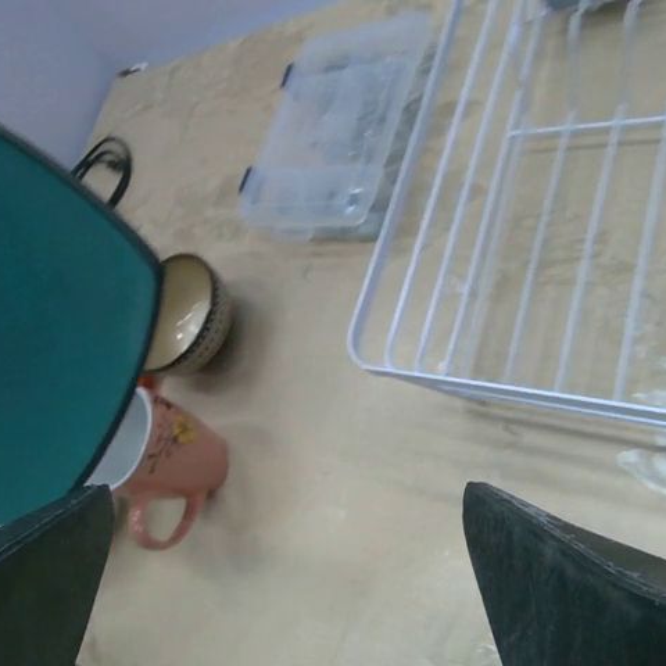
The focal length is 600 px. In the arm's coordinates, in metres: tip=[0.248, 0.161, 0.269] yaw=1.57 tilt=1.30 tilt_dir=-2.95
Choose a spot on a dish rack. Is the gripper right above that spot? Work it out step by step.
Dish rack: pixel (618, 269)
Spot straight below the gripper: (550, 588)
Gap right in the picture: about 0.082 m
Gap up in the picture: about 0.178 m
Picture right, in the arm's axes = (cos(yaw), sin(yaw)) = (cos(1.57), sin(1.57)) = (0.001, 1.000)
Picture up, in the arm's axes = (-sin(yaw), cos(yaw)) = (-1.000, 0.001)
Move = gap right * picture right + gap up * picture up = 0.082 * (0.001, 1.000) + 0.178 * (-1.000, 0.001) = (-0.178, 0.082) m
Target = tip + move = (0.248, 0.161) + (-0.178, 0.082) = (0.070, 0.243) m
Distance to move = sqrt((-0.178)^2 + 0.082^2) = 0.196 m
Lined up (within 0.02 m)? 0.196 >= 0.02, so no
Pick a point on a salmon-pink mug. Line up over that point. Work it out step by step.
Salmon-pink mug: pixel (165, 458)
Spot straight below the gripper: (550, 588)
Gap right in the picture: about -0.220 m
Gap up in the picture: about 0.096 m
Picture right, in the arm's axes = (cos(yaw), sin(yaw)) = (cos(1.57), sin(1.57)) = (0.001, 1.000)
Picture up, in the arm's axes = (-sin(yaw), cos(yaw)) = (-1.000, 0.001)
Move = gap right * picture right + gap up * picture up = -0.220 * (0.001, 1.000) + 0.096 * (-1.000, 0.001) = (-0.096, -0.220) m
Target = tip + move = (0.248, 0.161) + (-0.096, -0.220) = (0.152, -0.059) m
Distance to move = sqrt((-0.096)^2 + (-0.220)^2) = 0.240 m
Lined up before moving (within 0.02 m)? 0.240 >= 0.02, so no
